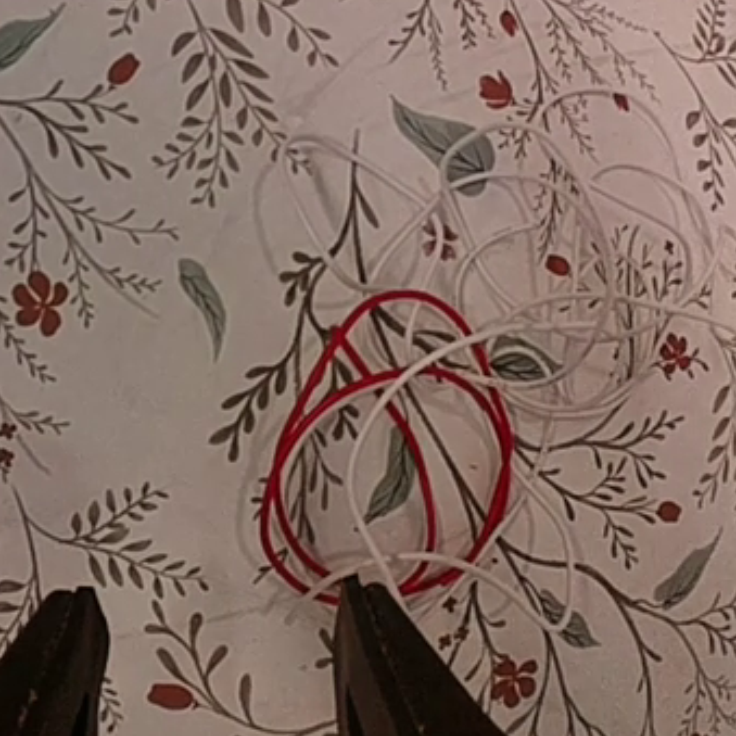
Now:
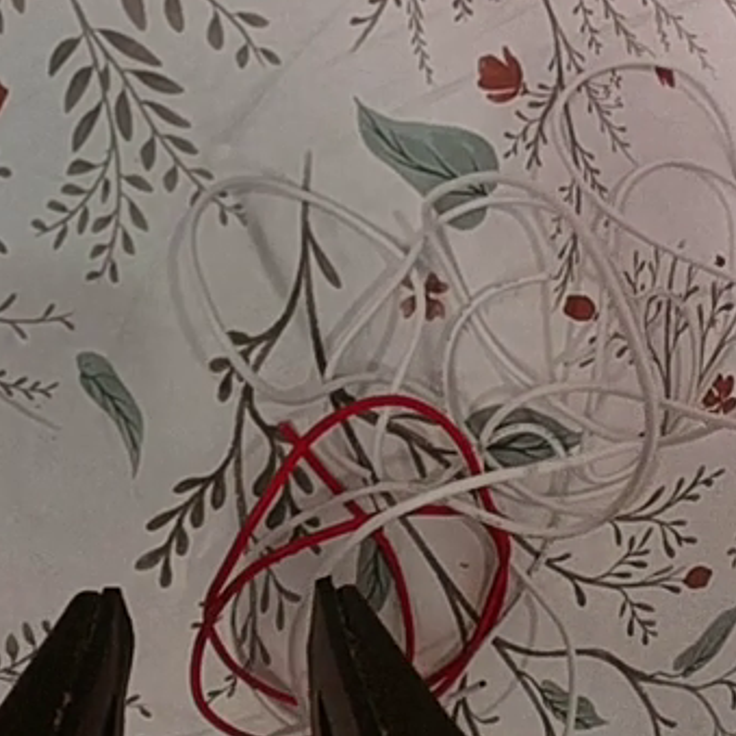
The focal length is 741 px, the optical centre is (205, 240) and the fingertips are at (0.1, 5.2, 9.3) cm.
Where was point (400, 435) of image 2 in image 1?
[422, 347]
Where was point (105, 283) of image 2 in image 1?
[204, 207]
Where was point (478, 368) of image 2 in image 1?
[481, 301]
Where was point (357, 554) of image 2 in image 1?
[388, 445]
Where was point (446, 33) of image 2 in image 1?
[456, 57]
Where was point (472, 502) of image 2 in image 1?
[478, 410]
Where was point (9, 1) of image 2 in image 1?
[144, 0]
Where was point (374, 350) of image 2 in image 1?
[403, 278]
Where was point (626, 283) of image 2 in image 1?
[593, 250]
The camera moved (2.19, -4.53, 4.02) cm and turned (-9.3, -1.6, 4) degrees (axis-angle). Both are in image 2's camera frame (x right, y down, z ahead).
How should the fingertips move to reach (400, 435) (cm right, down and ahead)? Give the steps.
Match in image 1: (422, 347)
Lens distortion: small
Without the rotation = (422, 347) rotated by (9.3, 1.6, -4) degrees = (445, 210)
Parallax in y = 210 − 435 = -225 px
Pixels from centre = 210 − 240 = -30 px
Depth = (focal length × move down − pixels from centre × move ahead) ÷ parallax = (741 × (-4.53) − (-30) × 4.02) ÷ (-225) = (-3356.73 − (-120.6)) ÷ (-225) = -3236.13 ÷ (-225) = 14.4 cm
Right of the camera ≈ 4.0 cm
Down from the camera ≈ 4.0 cm
From the fingertips = (right, down, depth) − fingertips = (4.0, 4.0, 14.4) − (0.1, 5.2, 9.3) = (3.9, -1.2, 5.1) cm
If I closed now, would that point be between the fingertips? no
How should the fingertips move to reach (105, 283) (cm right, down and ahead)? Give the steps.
Match in image 1: (204, 207)
Lens distortion: small
Without the rotation = (204, 207) rotated by (9.3, 1.6, -4) degrees = (218, 84)
Parallax in y = 84 − 283 = -199 px
Pixels from centre = 84 − 240 = -156 px
Depth = (focal length × move down − pixels from centre × move ahead) ÷ parallax = (741 × (-4.53) − (-156) × 4.02) ÷ (-199) = (-3356.73 − (-627.12)) ÷ (-199) = -2729.61 ÷ (-199) = 13.7 cm
Right of the camera = (x − centre x) × depth ÷ focal length = (105 − 205) × 13.7 ÷ 741 = -1.8 cm
Down from the camera = (y − centre y) × depth ÷ focal length = (283 − 240) × 13.7 ÷ 741 = 0.8 cm
From the fingertips = (right, down, depth) − fingertips = (-1.8, 0.8, 13.7) − (0.1, 5.2, 9.3) = (-1.9, -4.4, 4.4) cm
If I closed now, would that point be between the fingertips? no
